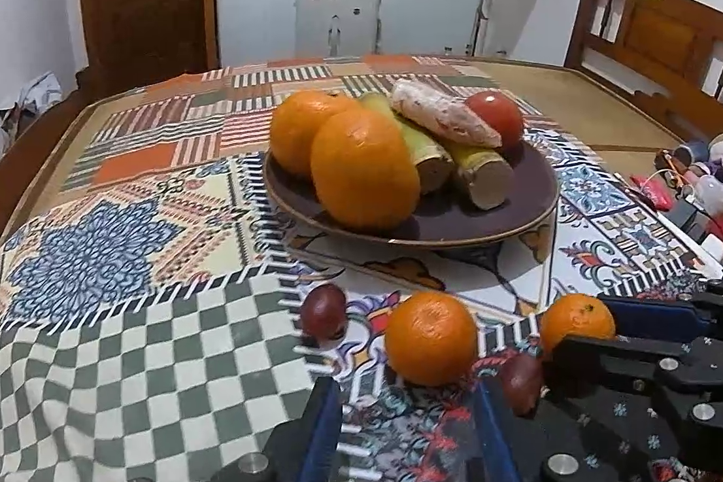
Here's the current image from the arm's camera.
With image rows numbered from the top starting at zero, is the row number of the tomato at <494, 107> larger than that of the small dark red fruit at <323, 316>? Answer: no
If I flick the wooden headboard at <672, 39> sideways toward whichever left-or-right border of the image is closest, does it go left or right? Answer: right
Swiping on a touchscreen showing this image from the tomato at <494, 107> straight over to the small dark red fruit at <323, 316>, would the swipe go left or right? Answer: left
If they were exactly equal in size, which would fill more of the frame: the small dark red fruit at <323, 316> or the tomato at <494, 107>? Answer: the small dark red fruit
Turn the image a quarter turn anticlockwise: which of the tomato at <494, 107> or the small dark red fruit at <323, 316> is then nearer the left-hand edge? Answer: the tomato
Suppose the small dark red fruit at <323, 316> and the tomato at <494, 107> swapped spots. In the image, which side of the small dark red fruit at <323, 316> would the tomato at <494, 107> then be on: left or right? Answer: left
